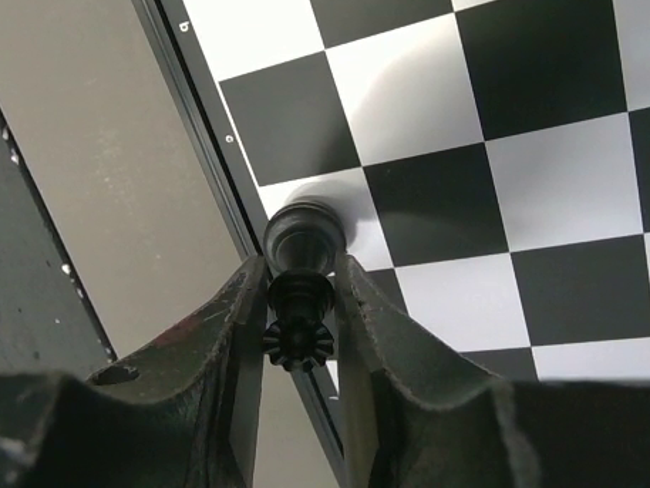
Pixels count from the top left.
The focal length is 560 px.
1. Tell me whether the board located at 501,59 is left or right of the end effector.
Right
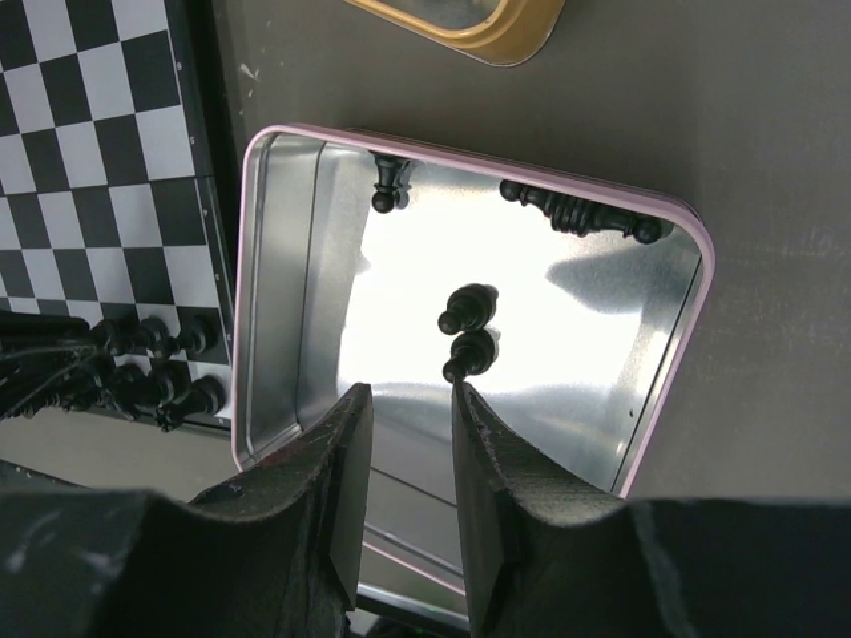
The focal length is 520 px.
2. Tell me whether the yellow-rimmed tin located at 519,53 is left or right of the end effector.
Right
